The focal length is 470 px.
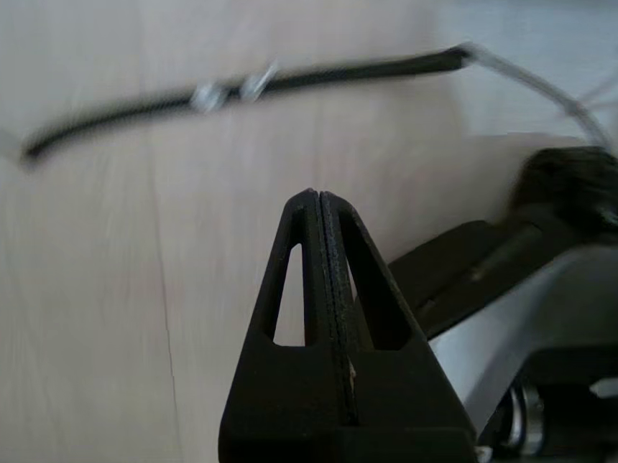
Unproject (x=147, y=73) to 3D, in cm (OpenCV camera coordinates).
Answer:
(-18.8, -18.4, 52.7)

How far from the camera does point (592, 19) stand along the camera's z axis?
521mm

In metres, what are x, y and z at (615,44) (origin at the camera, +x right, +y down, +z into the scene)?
(0.338, -0.207, 0.535)

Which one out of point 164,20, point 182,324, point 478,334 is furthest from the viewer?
point 182,324

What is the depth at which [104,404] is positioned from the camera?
2.544ft

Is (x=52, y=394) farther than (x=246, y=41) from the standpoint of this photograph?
Yes

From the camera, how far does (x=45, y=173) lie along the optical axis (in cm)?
58.1

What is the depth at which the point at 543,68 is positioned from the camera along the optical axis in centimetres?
54.4

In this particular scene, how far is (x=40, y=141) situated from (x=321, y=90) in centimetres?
35.5

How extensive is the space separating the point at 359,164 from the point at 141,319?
1.306 feet

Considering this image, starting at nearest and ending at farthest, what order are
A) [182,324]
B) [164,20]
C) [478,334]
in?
[478,334]
[164,20]
[182,324]

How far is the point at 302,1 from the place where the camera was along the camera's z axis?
499 millimetres

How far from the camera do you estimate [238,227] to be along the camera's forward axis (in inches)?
24.64

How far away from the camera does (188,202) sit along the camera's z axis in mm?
607

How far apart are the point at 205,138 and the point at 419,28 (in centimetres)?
27.6

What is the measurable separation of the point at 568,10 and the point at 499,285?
0.331 m

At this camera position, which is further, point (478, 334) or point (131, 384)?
point (131, 384)

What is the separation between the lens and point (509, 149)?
0.588 metres

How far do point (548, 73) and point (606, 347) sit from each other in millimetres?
310

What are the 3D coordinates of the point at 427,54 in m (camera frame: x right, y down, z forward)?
(0.131, -0.199, 0.529)

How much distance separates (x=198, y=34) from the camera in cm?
51.0

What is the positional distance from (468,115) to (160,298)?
48.5 cm

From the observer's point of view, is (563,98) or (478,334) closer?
(478,334)
